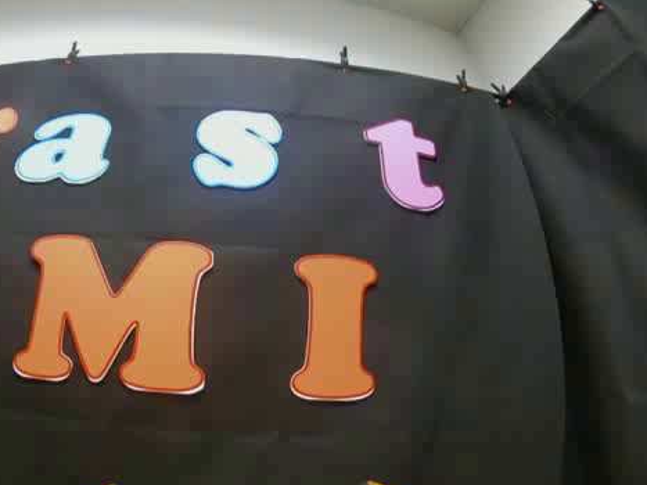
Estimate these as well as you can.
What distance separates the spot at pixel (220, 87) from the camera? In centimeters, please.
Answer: about 107.8 cm
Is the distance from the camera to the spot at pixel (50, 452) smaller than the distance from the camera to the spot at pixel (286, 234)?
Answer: yes
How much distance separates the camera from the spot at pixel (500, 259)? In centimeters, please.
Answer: about 89.7 cm
